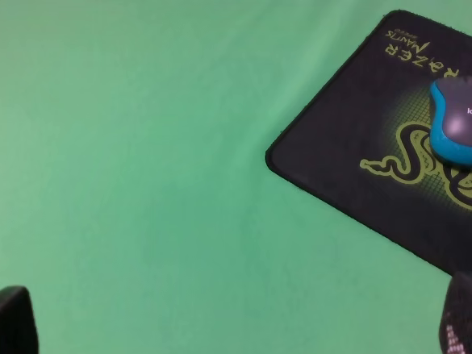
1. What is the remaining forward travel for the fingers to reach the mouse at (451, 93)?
I'd say 0.316 m.
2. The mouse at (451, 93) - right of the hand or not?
Yes
